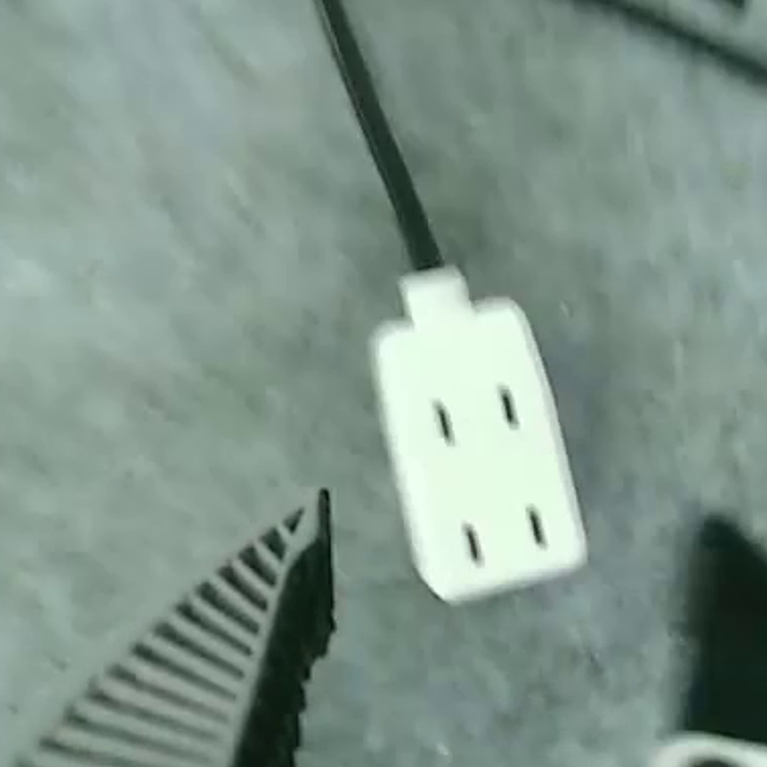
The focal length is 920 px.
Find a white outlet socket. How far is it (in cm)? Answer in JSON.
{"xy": [471, 459], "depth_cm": 14.9}
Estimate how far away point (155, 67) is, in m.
0.165
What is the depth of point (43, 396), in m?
0.162
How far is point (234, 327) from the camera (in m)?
0.166
